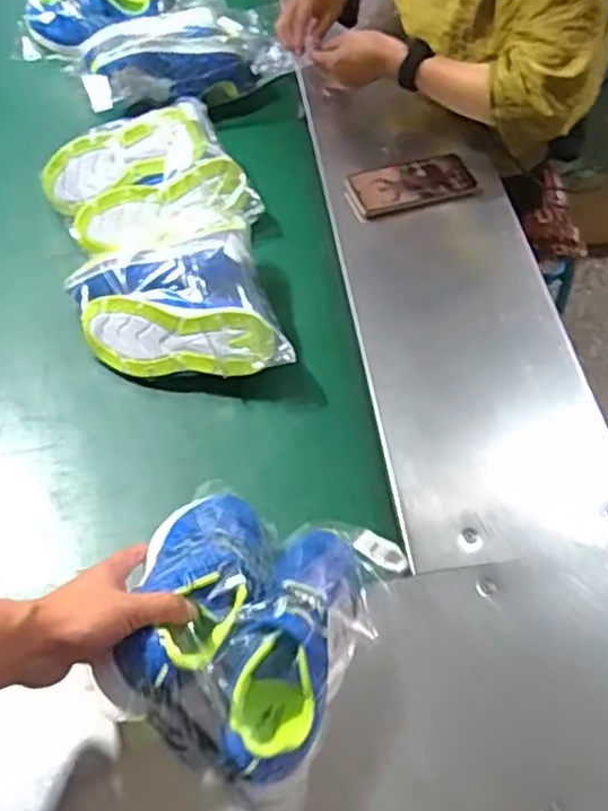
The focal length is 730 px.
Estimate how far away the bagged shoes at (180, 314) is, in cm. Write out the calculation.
Edge pixels: (66, 281), (295, 362)
Actual size ≈ 28.1 cm
Apparent size = √((295 − 66)² + (362 − 281)²) = 243 px
Distance from the camera = focal length × actual size ÷ apparent size = 730 × 28.1 ÷ 243 = 84.4 cm
